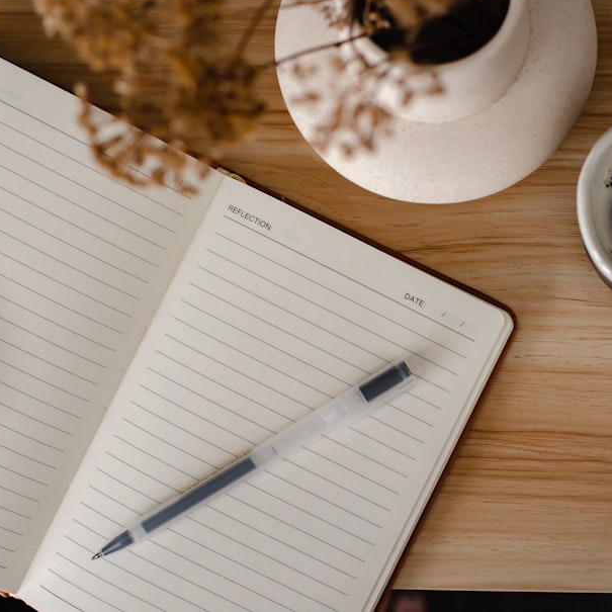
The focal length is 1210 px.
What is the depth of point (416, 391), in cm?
51.5
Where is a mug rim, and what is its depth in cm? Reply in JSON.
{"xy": [599, 171], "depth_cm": 46.9}
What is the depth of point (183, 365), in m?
0.519
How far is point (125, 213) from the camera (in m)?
0.523
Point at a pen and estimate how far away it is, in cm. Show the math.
Pixel: (272, 449)
Edges: (93, 558), (409, 370)
Size in the image = sqrt((409 - 93)^2 + (558 - 370)^2) = 368 px
True size ≈ 15.5 cm
Depth = focal length * true size / size in the image = 1210 * 15.5 / 368 = 51.0 cm
